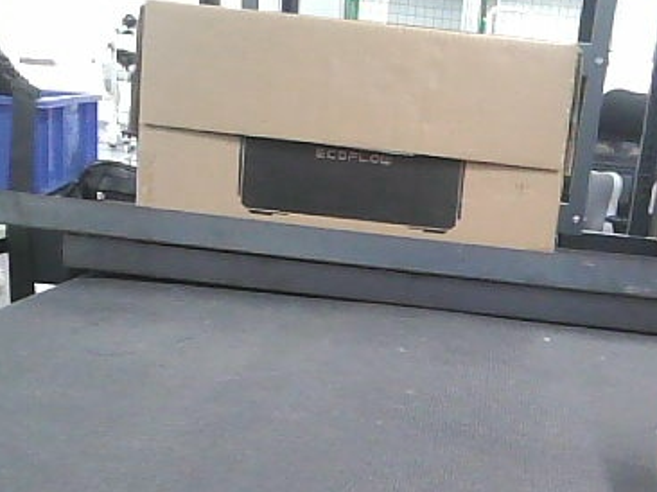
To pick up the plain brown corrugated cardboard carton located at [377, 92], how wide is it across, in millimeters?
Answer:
To fit around the plain brown corrugated cardboard carton located at [377, 92], the fingers should spread 222 millimeters.
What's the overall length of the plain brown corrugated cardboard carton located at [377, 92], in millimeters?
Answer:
End to end, the plain brown corrugated cardboard carton located at [377, 92] spans about 479 millimeters.
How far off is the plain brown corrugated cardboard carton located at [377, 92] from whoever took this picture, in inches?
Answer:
The plain brown corrugated cardboard carton located at [377, 92] appears at a camera distance of 39.8 inches.
